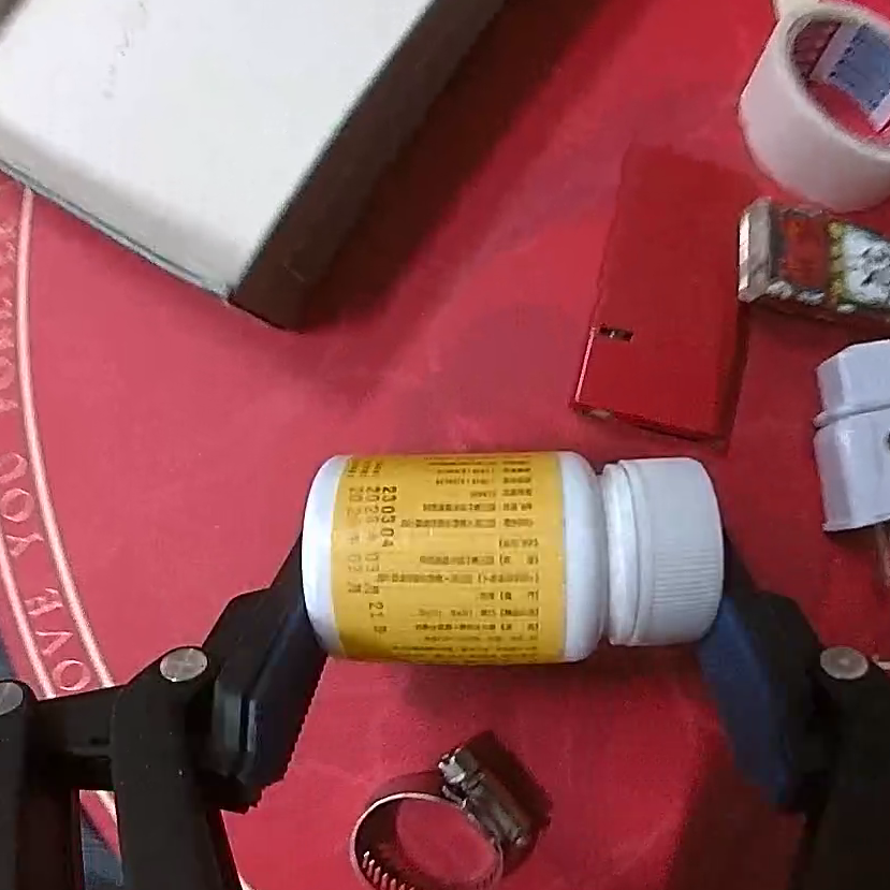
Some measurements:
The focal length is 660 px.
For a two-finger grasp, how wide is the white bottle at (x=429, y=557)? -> Around 3.1 centimetres.
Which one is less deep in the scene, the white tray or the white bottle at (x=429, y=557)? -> The white bottle.
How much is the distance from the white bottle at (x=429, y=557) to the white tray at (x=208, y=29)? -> Around 16.6 centimetres.
